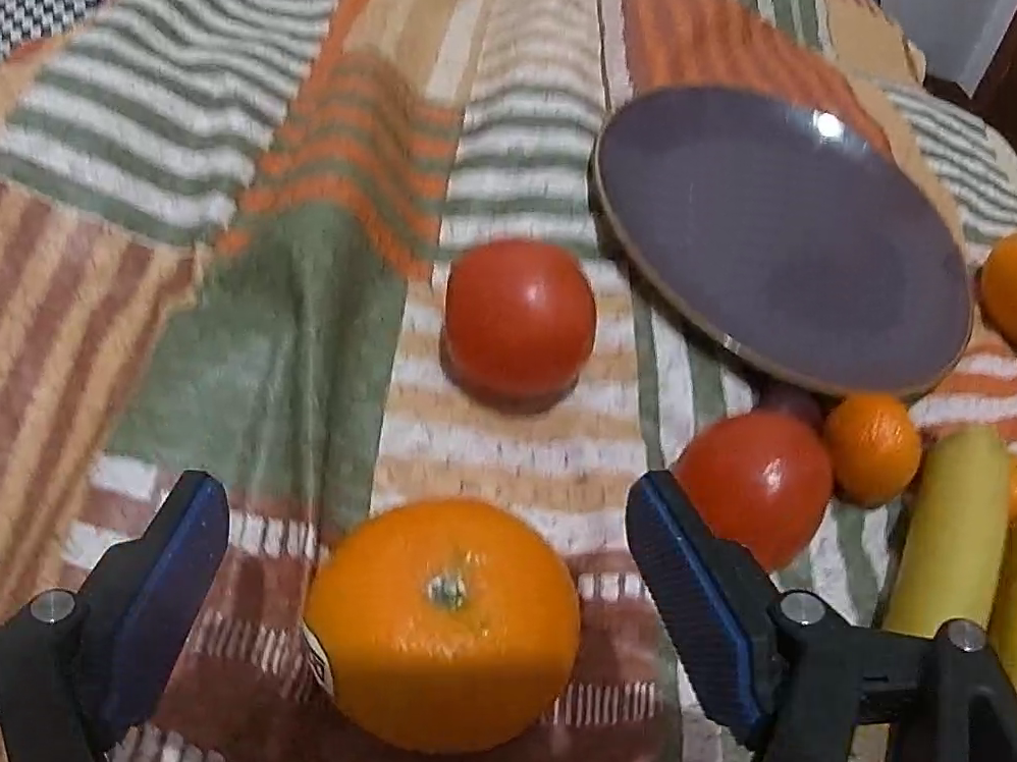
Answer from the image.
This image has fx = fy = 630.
- With the tomato located at (521, 313) as the goal, is the required motion of the dark purple plate located at (787, 239) to the left or to the right in the image?
= left
- Quick one: the tomato located at (521, 313) wider than 0.021 meters? (yes/no)
= yes
